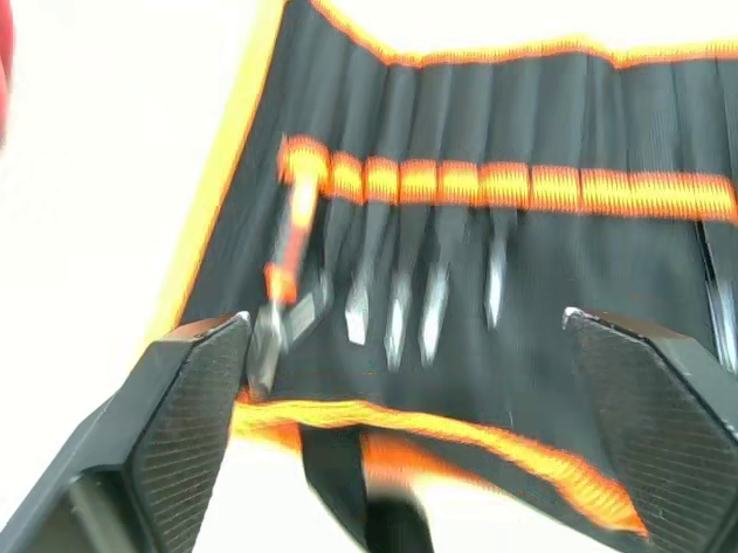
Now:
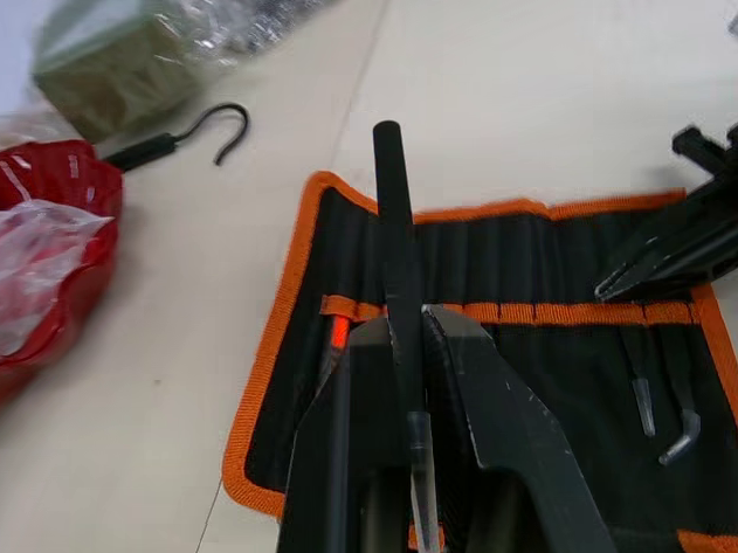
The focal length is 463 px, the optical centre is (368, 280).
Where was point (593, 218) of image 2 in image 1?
[676, 61]
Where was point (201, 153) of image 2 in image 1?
out of view
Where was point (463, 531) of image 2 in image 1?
on the gripper
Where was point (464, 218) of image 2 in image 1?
[491, 52]
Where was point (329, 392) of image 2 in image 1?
on the gripper
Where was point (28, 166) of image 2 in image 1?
out of view
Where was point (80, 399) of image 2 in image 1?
out of view
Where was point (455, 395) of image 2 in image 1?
on the gripper
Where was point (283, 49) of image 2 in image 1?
out of view
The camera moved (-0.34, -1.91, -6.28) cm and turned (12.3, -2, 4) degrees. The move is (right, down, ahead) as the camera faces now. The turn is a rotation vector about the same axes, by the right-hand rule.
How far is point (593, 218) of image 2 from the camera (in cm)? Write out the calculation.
Match in image 1: (676, 61)
Lens distortion: small
With the camera's turn undone = (676, 61) rotated by (-12.3, 2, -4) degrees = (663, 150)
Shift in x = 663 − 593 = 70 px
Pixels from centre = 663 − 368 = 295 px
Depth = (focal length × move right − pixels from centre × move ahead) / shift = (463 × (-0.34) − 295 × (-6.28)) / 70 = (-157.42 − (-1852.6)) / 70 = 1695.18 / 70 = 24.2 cm
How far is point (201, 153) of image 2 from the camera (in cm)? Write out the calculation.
Match in image 1: out of view, so can't triangulate
Depth ≈ 38.7 cm
